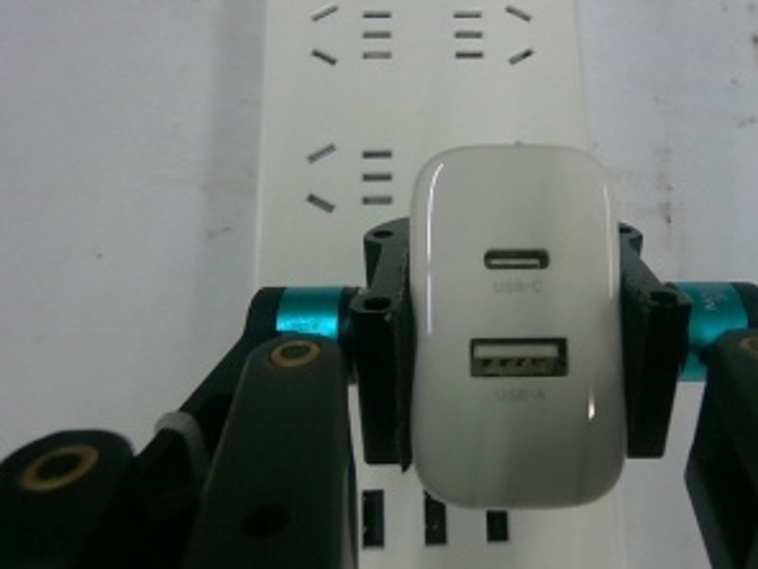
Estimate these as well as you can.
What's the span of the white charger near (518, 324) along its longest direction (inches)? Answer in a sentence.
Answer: At its longest, the white charger near (518, 324) measures roughly 2.4 inches.
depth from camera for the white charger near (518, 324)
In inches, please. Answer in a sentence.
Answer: Relative to the camera, the white charger near (518, 324) sits at a depth of 3.5 inches.
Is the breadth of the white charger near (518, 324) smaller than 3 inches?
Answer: Yes
